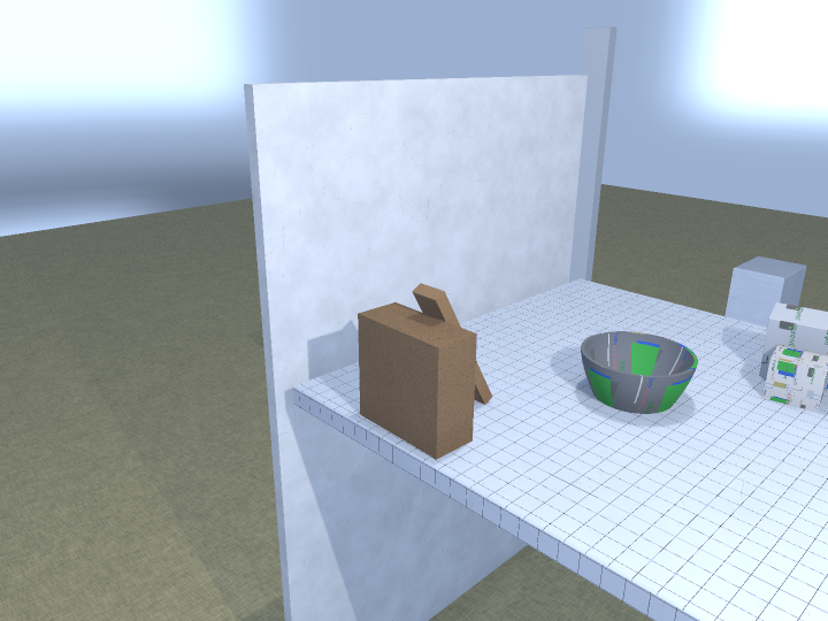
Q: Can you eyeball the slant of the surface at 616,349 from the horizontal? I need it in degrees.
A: 73 degrees
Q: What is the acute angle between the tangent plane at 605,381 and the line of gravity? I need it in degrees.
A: 16 degrees
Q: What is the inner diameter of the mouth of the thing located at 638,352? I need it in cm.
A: 13.8 centimeters
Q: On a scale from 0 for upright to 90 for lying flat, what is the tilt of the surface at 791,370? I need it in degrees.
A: 1 degree
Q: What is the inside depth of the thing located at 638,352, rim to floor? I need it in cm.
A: 5.8 centimeters
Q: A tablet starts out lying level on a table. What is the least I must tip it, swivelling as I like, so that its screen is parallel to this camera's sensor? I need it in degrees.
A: 69 degrees
